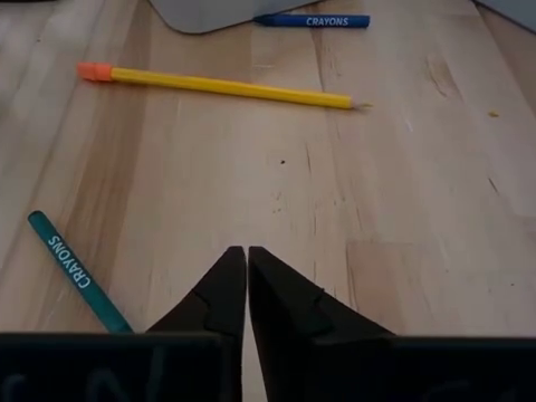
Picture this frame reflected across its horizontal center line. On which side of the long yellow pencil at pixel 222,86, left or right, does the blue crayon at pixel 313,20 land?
Right.

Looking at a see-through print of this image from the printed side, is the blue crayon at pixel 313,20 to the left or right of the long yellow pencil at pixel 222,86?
Right.

